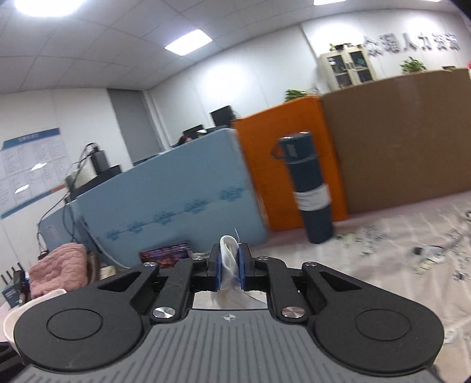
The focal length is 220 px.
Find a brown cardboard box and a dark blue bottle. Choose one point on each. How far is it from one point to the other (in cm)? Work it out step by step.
Brown cardboard box: at (397, 133), depth ≈ 33.2 cm
Dark blue bottle: at (309, 191), depth ≈ 38.0 cm
Offset across the image ≈ 22.7 cm
Depth offset = 38.0 − 33.2 = 4.8 cm
Total distance = √(offset across the image² + depth offset²) = √(22.7² + 4.8²) = 23.2 cm
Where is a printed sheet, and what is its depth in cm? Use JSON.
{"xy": [397, 250], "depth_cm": 25.1}
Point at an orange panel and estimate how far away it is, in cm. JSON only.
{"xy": [267, 172], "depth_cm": 48.7}
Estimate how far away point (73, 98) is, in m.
2.38
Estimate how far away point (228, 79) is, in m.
3.56
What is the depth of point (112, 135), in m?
3.09
